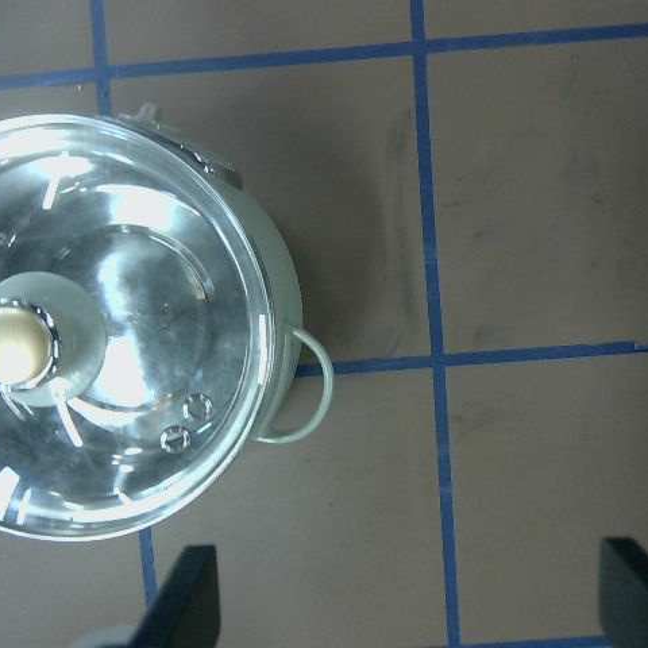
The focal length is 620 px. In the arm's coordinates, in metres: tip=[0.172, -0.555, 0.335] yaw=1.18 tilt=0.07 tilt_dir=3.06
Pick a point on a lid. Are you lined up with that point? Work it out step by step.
Lid: at (97, 317)
Where the gripper would land: (383, 387)
Error right in the picture ≈ -0.152 m
Error up in the picture ≈ 0.060 m
Picture right, in the arm's axes = (cos(yaw), sin(yaw)) = (cos(1.18), sin(1.18)) = (0.381, 0.925)
Picture up, in the arm's axes = (-sin(yaw), cos(yaw)) = (-0.925, 0.381)
Move = error right × picture right + error up × picture up = -0.152 × (0.381, 0.925) + 0.060 × (-0.925, 0.381) = (-0.113, -0.118) m
Goal = tip + move = (0.172, -0.555) + (-0.113, -0.118) = (0.059, -0.673) m
Length of the move = √((-0.113)² + (-0.118)²) = 0.163 m
Lined up (within 0.02 m)? 0.163 ≥ 0.02, so no
